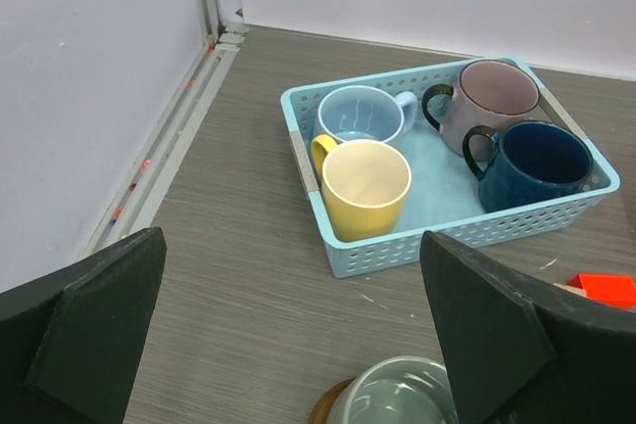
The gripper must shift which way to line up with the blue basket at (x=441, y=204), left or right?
right
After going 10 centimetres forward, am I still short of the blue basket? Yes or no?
yes
